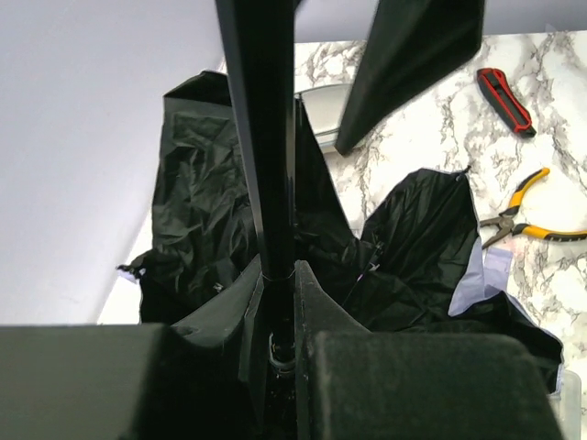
how far is the canopy at <404, 238> from pixel <314, 92> in real life
I need it in centimeters.
=> From pixel <314, 92> to the canopy at <404, 238> it is 38.6 centimetres.
Say the depth of the shaft at <264, 137>. I need it in centimeters.
=> The photo places the shaft at <264, 137> at a depth of 6.3 centimetres.
Depth check: which is nearer the camera, the canopy at <404, 238> or pixel <314, 92>?
=> From the camera's viewpoint, the closer of the canopy at <404, 238> and pixel <314, 92> is the canopy at <404, 238>.
How far do you reckon pixel <571, 71> is from the shaft at <264, 137>, in centimeters?
=> Measured in 3D, the distance from pixel <571, 71> to the shaft at <264, 137> is 73.3 centimetres.
I'm trying to figure out if pixel <388, 105> or pixel <296, 51> is closer to the camera. Which?
=> Of pixel <388, 105> and pixel <296, 51>, nearest the camera position is pixel <388, 105>.
Out of pixel <571, 71> and pixel <463, 291>, which is closer in?
=> Between pixel <571, 71> and pixel <463, 291>, the one closer to the camera is pixel <463, 291>.
Measure how far pixel <421, 278> and pixel <296, 51> are from each other. I need it in centimeters.
=> The estimated distance from pixel <296, 51> to pixel <421, 278> is 62.2 centimetres.
is pixel <421, 278> more distant from the lens than pixel <358, 123>
Yes or no?
=> Yes.
